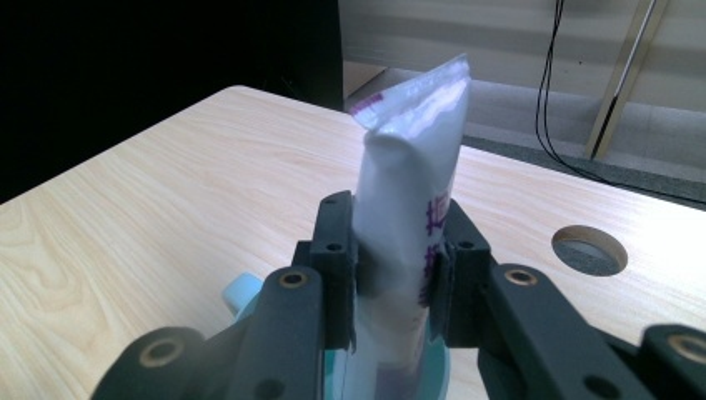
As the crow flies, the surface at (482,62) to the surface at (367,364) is 147.8 centimetres.
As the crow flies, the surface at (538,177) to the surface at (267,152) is 29.9 centimetres.
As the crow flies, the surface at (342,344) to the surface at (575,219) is 28.6 centimetres.
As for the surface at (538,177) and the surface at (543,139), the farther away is the surface at (543,139).
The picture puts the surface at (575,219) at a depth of 29.9 centimetres.
